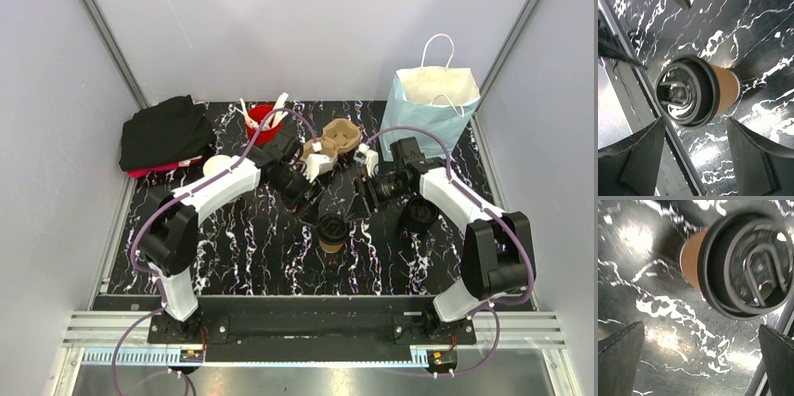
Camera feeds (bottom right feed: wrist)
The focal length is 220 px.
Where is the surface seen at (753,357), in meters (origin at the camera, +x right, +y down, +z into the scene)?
(0.085, 0.087, 0.318)

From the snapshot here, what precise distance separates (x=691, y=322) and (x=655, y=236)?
106 mm

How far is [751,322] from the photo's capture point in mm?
301

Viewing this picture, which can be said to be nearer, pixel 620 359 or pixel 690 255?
pixel 620 359

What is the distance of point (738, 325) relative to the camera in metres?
0.294

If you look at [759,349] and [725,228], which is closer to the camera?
[725,228]

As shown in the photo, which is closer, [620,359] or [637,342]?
[620,359]

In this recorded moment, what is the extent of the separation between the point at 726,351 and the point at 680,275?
124 millimetres

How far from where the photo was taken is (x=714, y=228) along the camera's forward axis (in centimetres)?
15.4

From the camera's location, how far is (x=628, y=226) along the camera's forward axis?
0.712ft

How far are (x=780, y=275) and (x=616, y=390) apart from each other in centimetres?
13.6

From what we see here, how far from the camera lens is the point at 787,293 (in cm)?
16.9

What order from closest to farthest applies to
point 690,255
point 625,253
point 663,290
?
point 690,255, point 625,253, point 663,290

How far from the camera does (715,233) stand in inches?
5.98

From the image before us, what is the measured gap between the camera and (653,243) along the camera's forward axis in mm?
230

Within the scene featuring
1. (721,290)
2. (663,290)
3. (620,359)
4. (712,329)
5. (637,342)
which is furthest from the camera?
(712,329)

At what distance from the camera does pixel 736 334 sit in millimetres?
296

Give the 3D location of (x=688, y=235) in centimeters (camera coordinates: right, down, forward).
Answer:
(-0.8, -6.9, 24.2)

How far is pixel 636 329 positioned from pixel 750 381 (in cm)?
25.2

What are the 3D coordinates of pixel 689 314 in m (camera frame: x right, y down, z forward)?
(-0.008, 0.020, 0.262)

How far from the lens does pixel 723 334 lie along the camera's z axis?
28.7 cm

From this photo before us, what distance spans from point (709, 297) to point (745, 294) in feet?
0.087

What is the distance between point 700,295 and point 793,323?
17.6 cm
